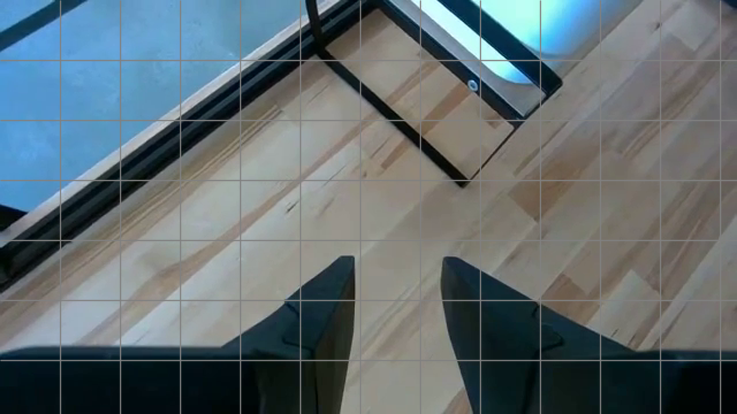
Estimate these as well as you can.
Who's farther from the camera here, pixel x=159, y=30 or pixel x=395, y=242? Pixel x=159, y=30 lies farther out.
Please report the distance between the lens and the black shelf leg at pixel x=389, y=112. The depth is 0.370 m.
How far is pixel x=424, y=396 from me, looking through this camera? 0.302 m from the camera.
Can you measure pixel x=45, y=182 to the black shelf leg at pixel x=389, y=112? It comes to 1.396 m.
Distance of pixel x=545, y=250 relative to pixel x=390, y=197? Roughly 0.150 m in a straight line.
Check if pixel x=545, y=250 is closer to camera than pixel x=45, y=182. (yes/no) yes
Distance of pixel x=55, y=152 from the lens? The camera is 1.259 m from pixel x=55, y=152.
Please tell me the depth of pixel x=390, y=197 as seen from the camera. It's roughly 0.347 m from the lens.
